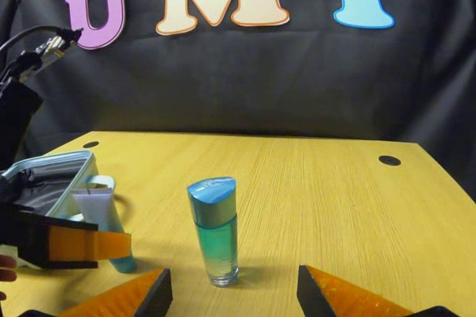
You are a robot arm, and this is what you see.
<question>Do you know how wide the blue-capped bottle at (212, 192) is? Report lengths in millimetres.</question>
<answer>38</answer>
